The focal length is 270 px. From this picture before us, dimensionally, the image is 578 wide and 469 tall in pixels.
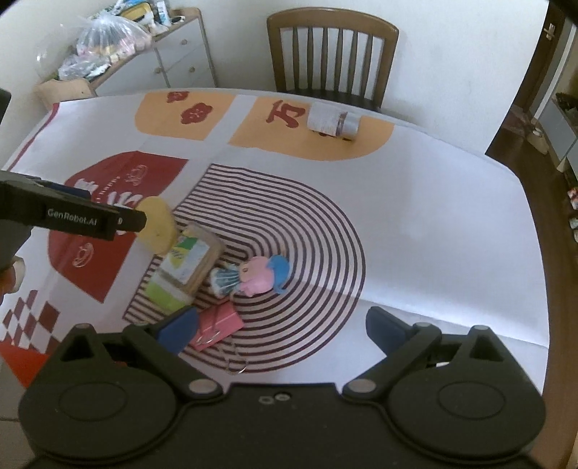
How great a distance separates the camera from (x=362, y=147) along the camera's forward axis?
0.329 meters

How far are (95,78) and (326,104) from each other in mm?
672

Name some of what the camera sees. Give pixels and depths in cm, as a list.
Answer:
- chair [332, 54]: 81.0 cm
- tabletop [415, 188]: 29.5 cm
- pink binder clip [218, 325]: 21.8 cm

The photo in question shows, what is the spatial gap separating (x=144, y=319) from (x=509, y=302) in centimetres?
39.6

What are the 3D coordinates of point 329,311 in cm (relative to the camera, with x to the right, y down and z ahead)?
(4.1, 5.8, 23.7)

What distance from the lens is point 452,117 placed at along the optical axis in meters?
0.853

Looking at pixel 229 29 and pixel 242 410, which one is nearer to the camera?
pixel 242 410

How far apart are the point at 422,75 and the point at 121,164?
1008mm

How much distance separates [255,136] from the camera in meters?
0.348

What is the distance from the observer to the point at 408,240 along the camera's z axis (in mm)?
263

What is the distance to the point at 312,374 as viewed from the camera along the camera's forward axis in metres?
0.213

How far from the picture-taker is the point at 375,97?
2.916 ft

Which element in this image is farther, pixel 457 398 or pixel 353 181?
pixel 353 181

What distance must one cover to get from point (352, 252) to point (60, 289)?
360mm

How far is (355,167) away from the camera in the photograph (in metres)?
0.313

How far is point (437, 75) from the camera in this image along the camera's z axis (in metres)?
0.722

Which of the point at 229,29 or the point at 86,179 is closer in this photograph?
the point at 86,179

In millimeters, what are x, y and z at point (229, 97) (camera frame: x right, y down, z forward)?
(-91, -252, 395)
